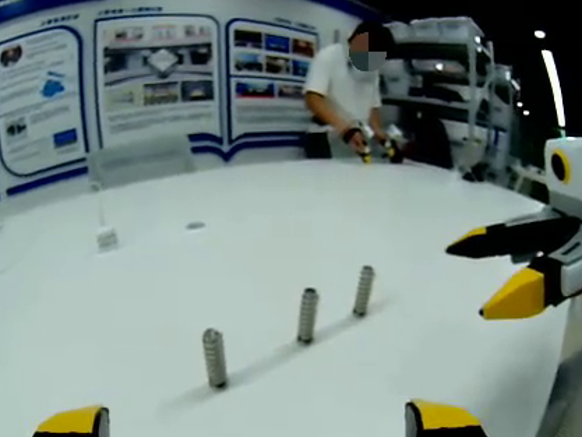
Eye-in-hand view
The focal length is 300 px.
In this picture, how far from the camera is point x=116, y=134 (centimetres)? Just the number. 180.6
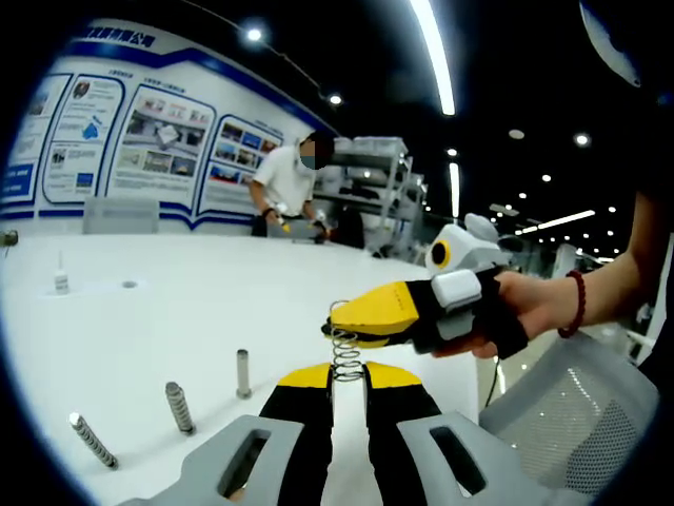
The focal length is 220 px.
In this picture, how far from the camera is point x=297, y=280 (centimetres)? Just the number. 63.0
